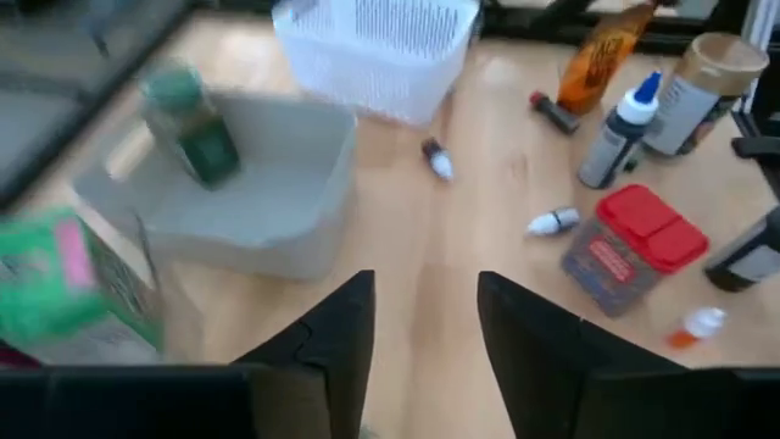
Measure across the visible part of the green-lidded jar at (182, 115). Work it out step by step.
Actual span ≈ 10.9 cm
Edge pixels: (156, 69), (220, 184)
Apparent span = sqrt((220 - 156)^2 + (184 - 69)^2) = 132 px
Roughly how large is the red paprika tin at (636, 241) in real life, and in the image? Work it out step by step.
Actual span ≈ 8.8 cm
Edge pixels: (585, 290), (671, 209)
Apparent span = sqrt((671 - 585)^2 + (290 - 209)^2) = 118 px
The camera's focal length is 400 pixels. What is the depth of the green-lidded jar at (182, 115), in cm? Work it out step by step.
Depth = focal length * actual span / apparent span = 400 * 10.9 / 132 = 33.0 cm
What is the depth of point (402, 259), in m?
0.342
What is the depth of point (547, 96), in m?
0.451
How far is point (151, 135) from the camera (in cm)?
36.1
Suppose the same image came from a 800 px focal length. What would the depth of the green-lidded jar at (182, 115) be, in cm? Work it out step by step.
Depth = focal length * actual span / apparent span = 800 * 10.9 / 132 = 66.1 cm
